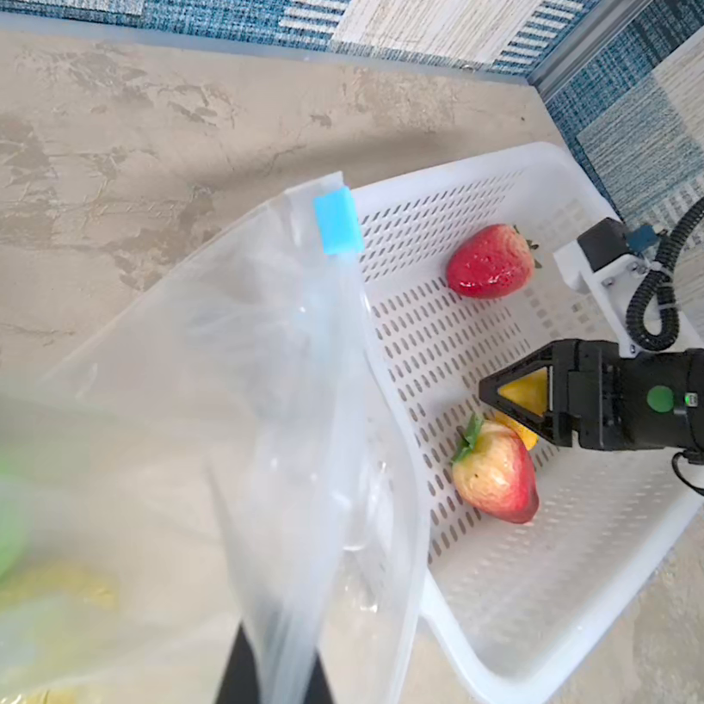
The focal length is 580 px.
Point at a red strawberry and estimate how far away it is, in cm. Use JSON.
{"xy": [496, 488], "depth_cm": 40.6}
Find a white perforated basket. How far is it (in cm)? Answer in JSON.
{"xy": [530, 589], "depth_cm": 35.0}
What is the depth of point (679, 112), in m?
0.669
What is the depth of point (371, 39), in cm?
63.8
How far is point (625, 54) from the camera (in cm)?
71.4
